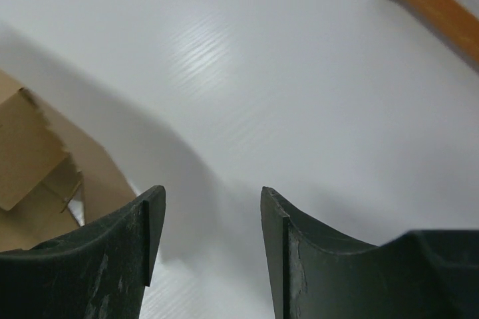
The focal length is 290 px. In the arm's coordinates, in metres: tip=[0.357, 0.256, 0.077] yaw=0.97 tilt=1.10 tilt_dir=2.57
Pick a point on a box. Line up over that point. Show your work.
Box: pixel (26, 173)
Where the gripper would land: (221, 204)
Gap right in the image ≈ -0.111 m
Gap up in the image ≈ 0.013 m
Image right, in the arm's axes = (cos(yaw), sin(yaw)) = (cos(0.97), sin(0.97)) = (0.565, 0.825)
Image up, in the arm's axes = (-sin(yaw), cos(yaw)) = (-0.825, 0.565)
Move = gap right × image right + gap up × image up = -0.111 × (0.565, 0.825) + 0.013 × (-0.825, 0.565) = (-0.073, -0.084) m
Goal = tip + move = (0.357, 0.256) + (-0.073, -0.084) = (0.284, 0.172) m
Distance to move = √((-0.073)² + (-0.084)²) = 0.111 m
Already lined up (within 0.02 m)? 0.111 ≥ 0.02, so no
